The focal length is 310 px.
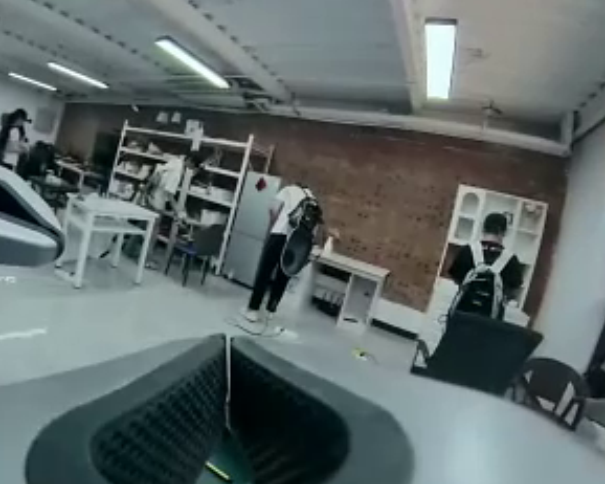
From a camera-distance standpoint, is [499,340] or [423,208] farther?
[423,208]

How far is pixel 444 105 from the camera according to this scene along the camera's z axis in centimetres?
403.3

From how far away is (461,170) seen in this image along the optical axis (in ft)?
13.394

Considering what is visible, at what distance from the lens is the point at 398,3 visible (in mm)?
1877

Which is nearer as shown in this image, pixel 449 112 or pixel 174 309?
pixel 174 309

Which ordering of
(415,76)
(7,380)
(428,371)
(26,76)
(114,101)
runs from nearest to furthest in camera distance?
(7,380), (428,371), (415,76), (26,76), (114,101)

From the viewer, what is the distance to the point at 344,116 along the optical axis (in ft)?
14.168

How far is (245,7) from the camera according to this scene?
8.376 ft

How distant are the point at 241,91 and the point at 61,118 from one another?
4047mm

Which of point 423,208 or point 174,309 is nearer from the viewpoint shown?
point 174,309

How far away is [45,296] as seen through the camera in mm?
2250

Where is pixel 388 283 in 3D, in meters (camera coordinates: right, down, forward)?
(1.174, 0.580, 4.482)

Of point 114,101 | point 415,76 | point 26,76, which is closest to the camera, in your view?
point 415,76

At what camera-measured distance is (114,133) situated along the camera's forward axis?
5.398 m

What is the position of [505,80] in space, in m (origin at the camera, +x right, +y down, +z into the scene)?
(2.250, -1.583, 2.968)

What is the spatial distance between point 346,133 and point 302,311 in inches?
103.84

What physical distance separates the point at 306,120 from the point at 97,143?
4.204 metres

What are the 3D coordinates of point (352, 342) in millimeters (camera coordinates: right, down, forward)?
(586, 1145, 3719)

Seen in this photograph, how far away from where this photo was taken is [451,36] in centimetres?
190.4

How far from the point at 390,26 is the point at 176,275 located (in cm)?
386.6

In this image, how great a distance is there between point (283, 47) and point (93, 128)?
457.8 cm

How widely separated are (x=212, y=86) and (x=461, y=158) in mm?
4071

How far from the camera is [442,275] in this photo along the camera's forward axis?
4.016 m
